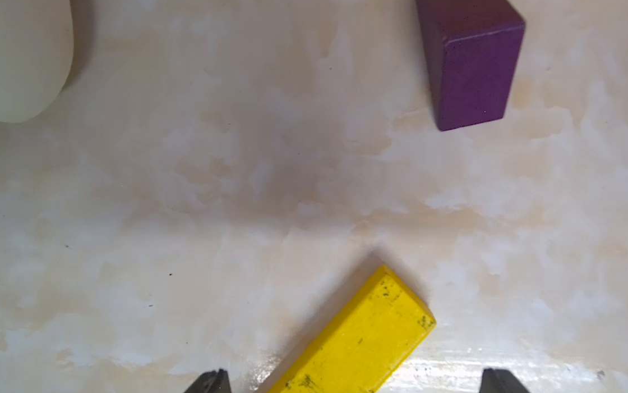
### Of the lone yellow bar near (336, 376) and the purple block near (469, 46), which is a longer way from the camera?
The lone yellow bar.

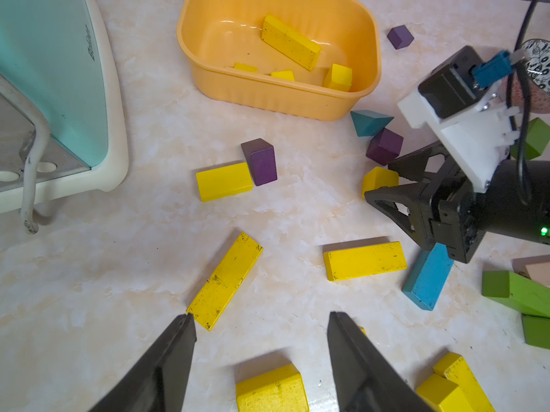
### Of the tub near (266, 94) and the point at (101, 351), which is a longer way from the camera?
The tub near (266, 94).

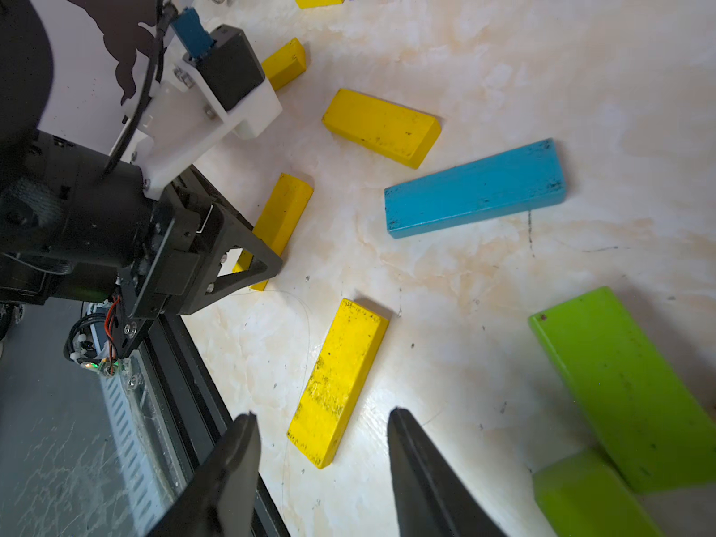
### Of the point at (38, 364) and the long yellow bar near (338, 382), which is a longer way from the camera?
The point at (38, 364).

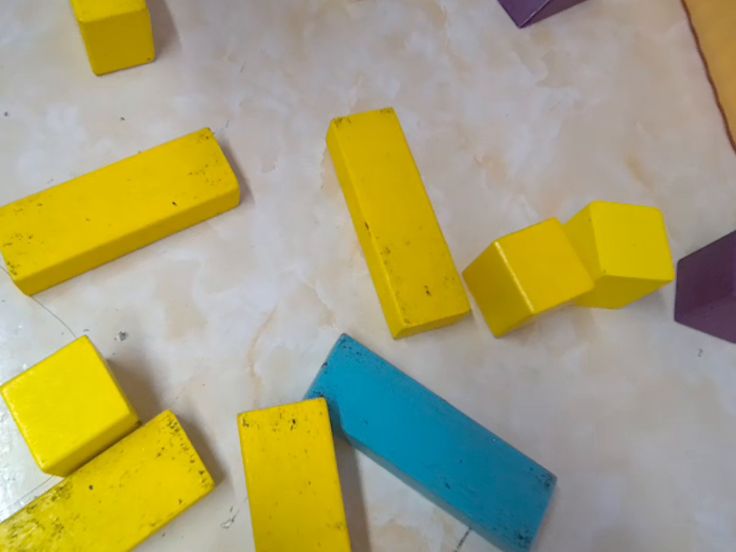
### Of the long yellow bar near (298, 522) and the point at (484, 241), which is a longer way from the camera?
The point at (484, 241).

